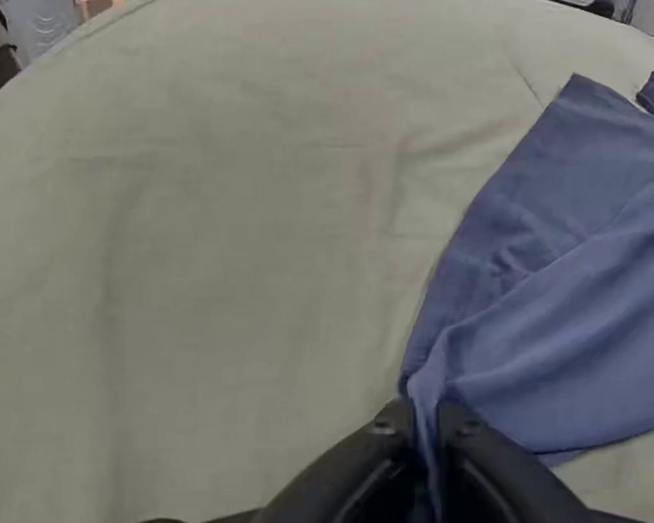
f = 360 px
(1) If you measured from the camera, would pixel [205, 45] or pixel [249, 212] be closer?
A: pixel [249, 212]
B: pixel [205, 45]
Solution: A
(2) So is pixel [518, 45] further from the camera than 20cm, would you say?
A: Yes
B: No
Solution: A
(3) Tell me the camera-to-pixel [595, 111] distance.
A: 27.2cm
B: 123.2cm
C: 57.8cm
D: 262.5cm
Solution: A
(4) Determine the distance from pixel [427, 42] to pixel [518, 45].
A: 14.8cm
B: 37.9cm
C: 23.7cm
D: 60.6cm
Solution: A
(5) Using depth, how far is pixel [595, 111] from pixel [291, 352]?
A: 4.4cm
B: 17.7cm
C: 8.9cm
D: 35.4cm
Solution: D
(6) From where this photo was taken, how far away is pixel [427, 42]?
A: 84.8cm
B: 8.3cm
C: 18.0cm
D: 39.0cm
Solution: D
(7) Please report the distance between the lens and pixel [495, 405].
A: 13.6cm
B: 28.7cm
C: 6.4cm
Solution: A
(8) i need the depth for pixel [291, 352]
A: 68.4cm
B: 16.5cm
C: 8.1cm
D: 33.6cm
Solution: B
